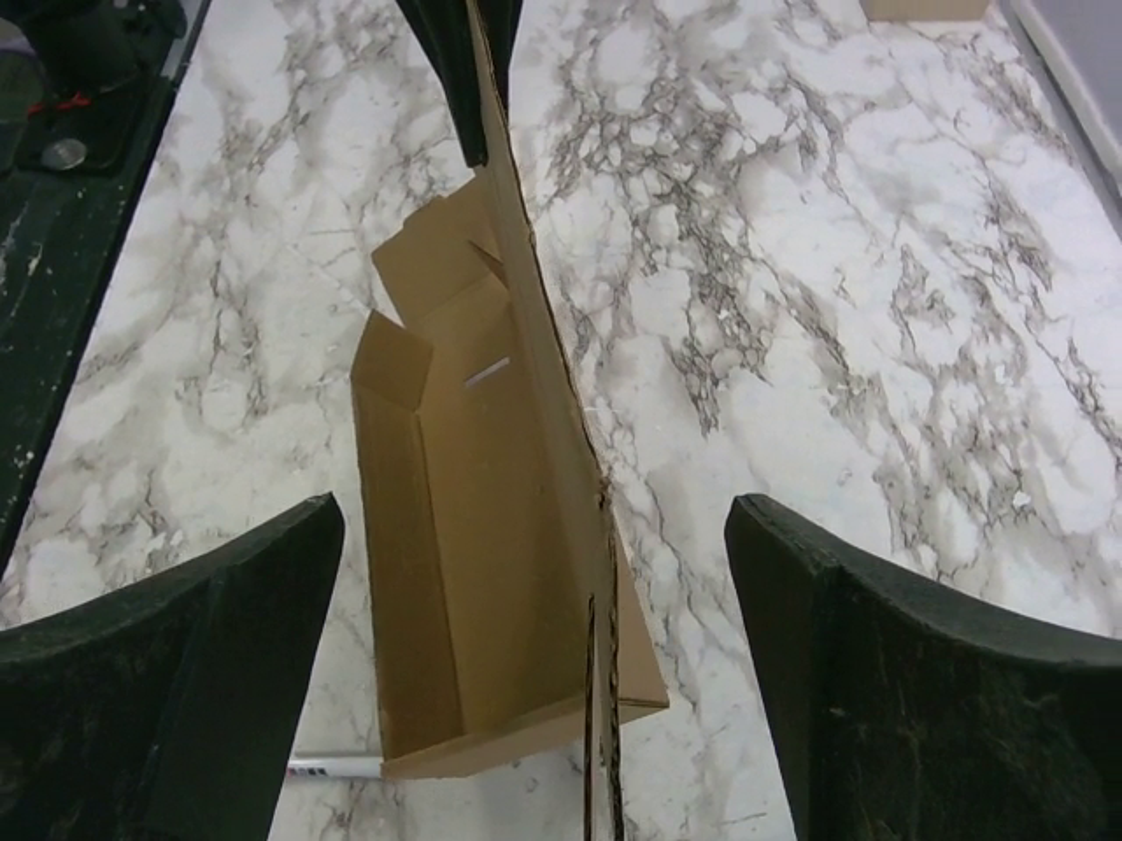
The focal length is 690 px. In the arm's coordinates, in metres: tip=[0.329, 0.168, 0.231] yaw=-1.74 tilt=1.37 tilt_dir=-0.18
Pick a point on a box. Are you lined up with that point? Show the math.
Box: pixel (509, 617)
Where the gripper would land, going straight down: (523, 639)
Offset right in the image ≈ -0.006 m
Offset up in the image ≈ 0.010 m
Image right, in the arm's axes = (cos(yaw), sin(yaw)) = (cos(-1.74), sin(-1.74)) = (-0.168, -0.986)
Image up, in the arm's axes = (-sin(yaw), cos(yaw)) = (0.986, -0.168)
Move = offset right * image right + offset up * image up = -0.006 * (-0.168, -0.986) + 0.010 * (0.986, -0.168) = (0.011, 0.004) m
New position = tip + move = (0.329, 0.168) + (0.011, 0.004) = (0.340, 0.172) m
Distance to move = sqrt(0.011^2 + 0.004^2) = 0.012 m
Lined up (within 0.02 m)? 0.012 < 0.02, so yes
